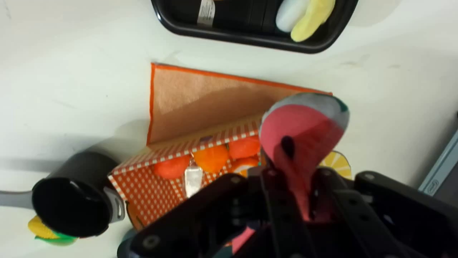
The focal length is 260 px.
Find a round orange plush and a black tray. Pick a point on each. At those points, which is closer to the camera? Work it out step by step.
Round orange plush: at (169, 168), depth ~ 38.7 cm
Black tray: at (279, 41), depth ~ 34.7 cm
Depths: 34.7 < 38.7
Answer: black tray
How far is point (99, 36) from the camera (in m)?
0.35
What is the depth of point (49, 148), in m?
0.43
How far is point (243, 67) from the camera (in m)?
0.38
